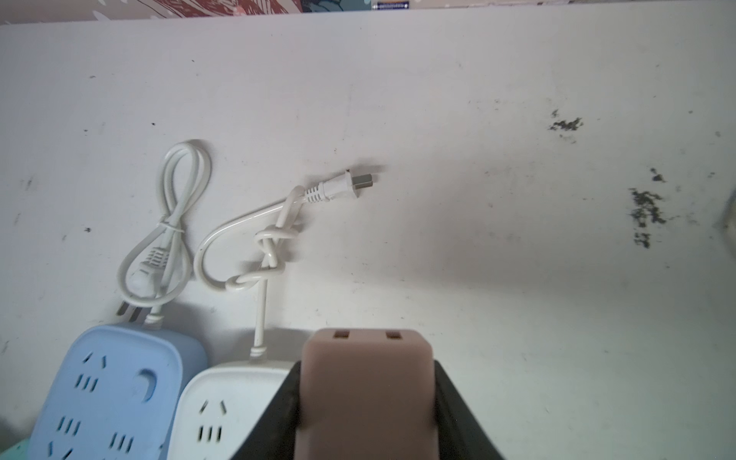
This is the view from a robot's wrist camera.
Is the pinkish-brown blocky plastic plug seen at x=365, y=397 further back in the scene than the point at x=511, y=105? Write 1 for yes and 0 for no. 0
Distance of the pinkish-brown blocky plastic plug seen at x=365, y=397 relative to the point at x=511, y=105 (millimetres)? 270 millimetres
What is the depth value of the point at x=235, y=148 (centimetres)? 26.2 centimetres
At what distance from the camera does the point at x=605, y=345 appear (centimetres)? 18.7 centimetres
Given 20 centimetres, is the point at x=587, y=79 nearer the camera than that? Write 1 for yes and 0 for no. 0
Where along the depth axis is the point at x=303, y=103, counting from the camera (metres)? 0.269 metres
